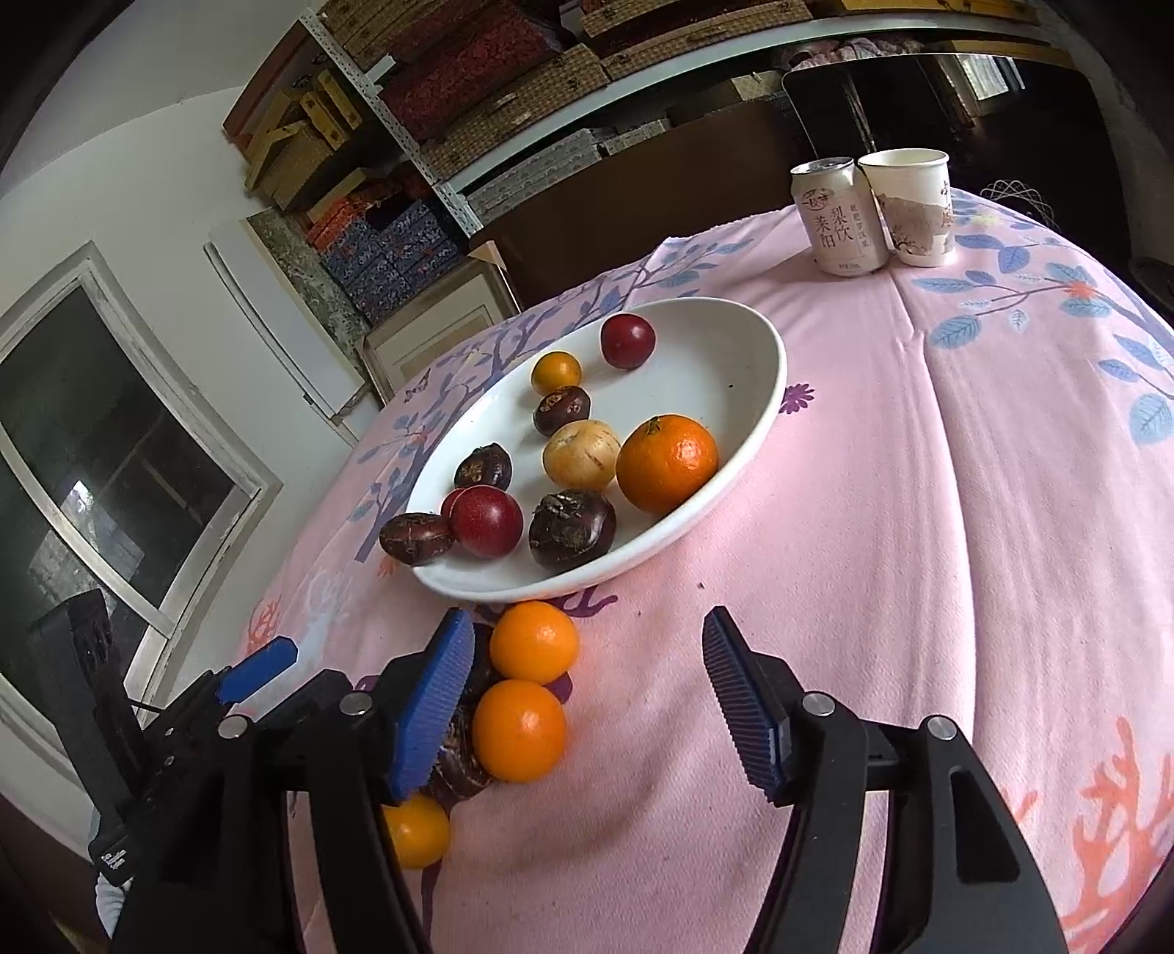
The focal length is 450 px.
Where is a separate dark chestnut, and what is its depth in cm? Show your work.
Location: (572, 528)
Edges: (530, 530), (615, 530)
Size in the image = 615 - 530 = 85 px
True size ~ 3.9 cm
Depth = focal length * true size / size in the image = 450 * 3.9 / 85 = 20.6 cm
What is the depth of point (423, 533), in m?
0.227
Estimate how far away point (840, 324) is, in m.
0.245
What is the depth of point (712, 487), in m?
0.164
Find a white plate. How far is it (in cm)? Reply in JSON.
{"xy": [715, 369], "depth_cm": 26.9}
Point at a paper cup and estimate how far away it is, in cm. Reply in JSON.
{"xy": [910, 180], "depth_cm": 18.6}
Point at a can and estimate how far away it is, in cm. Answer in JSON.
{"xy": [833, 197], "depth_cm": 23.3}
